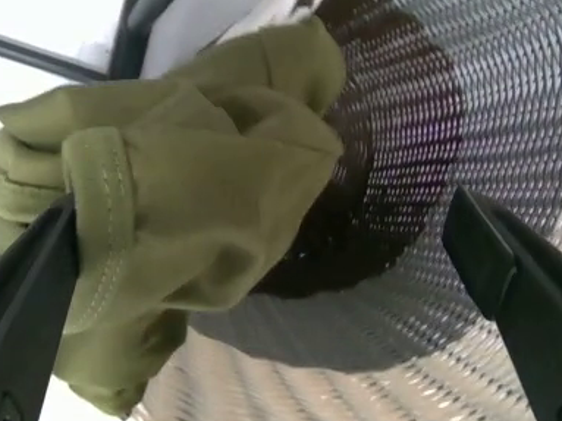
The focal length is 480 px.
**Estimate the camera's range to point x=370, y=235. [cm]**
60.9 cm

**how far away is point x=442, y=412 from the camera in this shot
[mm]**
304 mm

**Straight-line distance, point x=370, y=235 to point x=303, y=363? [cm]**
28.9 cm

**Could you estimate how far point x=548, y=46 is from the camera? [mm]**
486 mm

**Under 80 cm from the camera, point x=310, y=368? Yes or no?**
yes

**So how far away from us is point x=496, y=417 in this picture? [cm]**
29.8 cm

